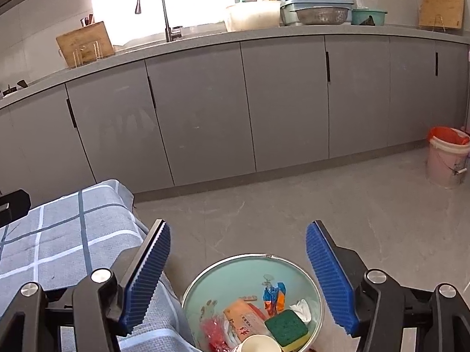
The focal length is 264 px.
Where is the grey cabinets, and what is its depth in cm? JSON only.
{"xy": [202, 114], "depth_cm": 118.7}
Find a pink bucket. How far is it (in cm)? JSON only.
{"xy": [447, 156], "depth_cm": 97.8}
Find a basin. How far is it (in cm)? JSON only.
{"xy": [202, 288], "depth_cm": 40.9}
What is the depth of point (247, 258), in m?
0.440
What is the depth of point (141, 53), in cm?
102.7
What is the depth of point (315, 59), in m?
1.131
